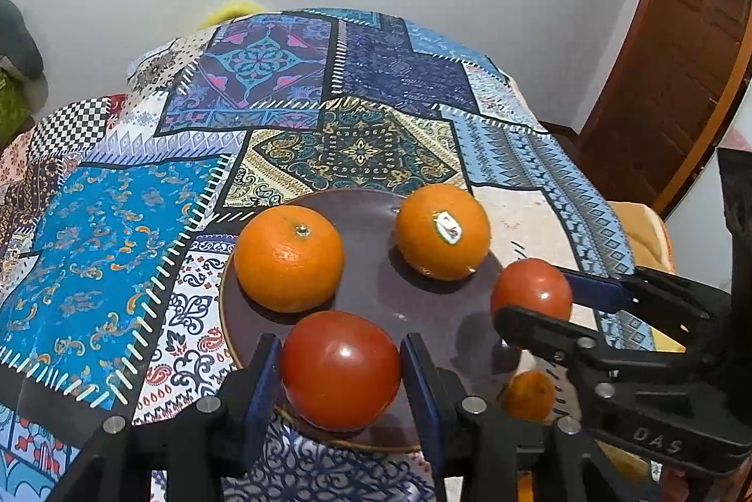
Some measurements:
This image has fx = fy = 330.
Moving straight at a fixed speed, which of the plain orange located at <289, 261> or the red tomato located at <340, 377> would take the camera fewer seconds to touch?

the red tomato

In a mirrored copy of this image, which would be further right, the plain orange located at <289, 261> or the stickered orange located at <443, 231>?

the plain orange

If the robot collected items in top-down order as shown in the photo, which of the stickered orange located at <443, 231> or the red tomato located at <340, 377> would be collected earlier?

the stickered orange

